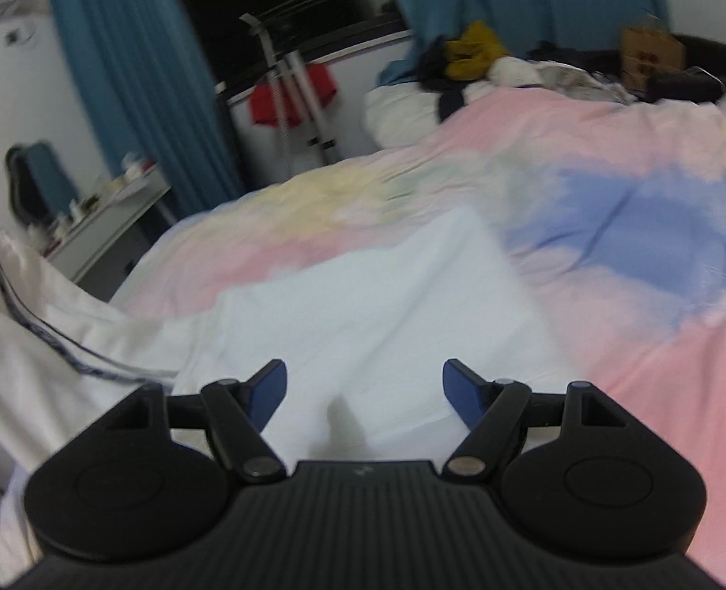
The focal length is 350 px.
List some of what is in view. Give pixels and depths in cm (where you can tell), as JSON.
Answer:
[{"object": "pastel bedspread", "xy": [594, 216], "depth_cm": 28.4}, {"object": "white trousers", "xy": [359, 320]}]

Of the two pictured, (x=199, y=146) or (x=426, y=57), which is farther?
(x=199, y=146)

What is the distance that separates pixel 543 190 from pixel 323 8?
5.769 ft

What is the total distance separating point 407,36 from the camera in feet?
4.17

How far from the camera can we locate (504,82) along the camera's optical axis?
0.87 metres

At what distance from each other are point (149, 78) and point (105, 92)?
38.7 centimetres

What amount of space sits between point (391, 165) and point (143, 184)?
5.277 feet

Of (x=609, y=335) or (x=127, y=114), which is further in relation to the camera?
(x=127, y=114)

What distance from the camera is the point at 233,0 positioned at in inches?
52.09

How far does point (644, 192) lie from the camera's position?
28.3cm

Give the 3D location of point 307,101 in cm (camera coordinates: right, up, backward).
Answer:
(-23.0, 79.4, -128.0)

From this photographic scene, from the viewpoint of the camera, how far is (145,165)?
167.8 centimetres

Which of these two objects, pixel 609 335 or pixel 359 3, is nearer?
pixel 609 335

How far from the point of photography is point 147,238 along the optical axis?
190.1cm

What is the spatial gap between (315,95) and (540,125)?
45.73 inches

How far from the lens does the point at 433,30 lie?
3.724 feet

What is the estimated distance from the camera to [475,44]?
3.100ft

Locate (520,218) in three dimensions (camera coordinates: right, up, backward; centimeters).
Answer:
(16.0, 7.7, -32.8)
